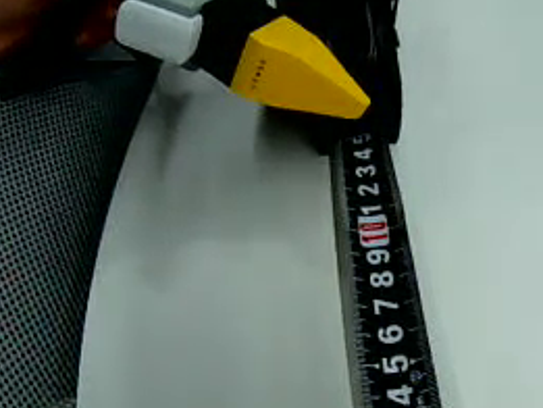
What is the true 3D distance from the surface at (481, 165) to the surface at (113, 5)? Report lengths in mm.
174
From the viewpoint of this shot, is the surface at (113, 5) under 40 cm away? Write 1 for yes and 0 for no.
1
